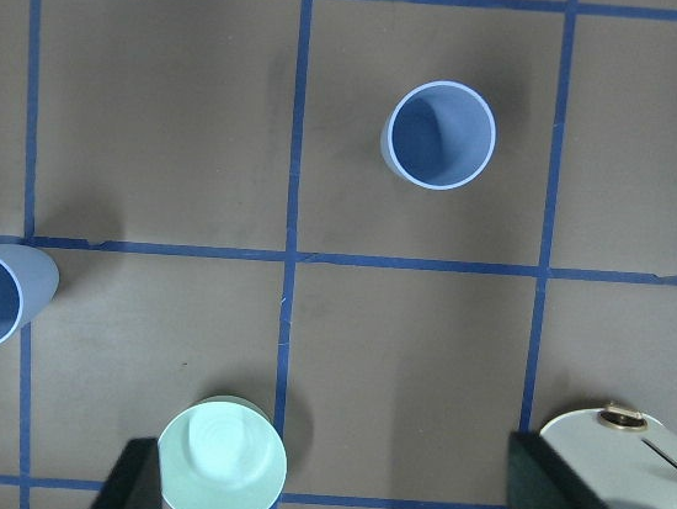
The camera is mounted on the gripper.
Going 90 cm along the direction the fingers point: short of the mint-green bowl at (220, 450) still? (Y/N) N
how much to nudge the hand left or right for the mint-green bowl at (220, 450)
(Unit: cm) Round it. left 8
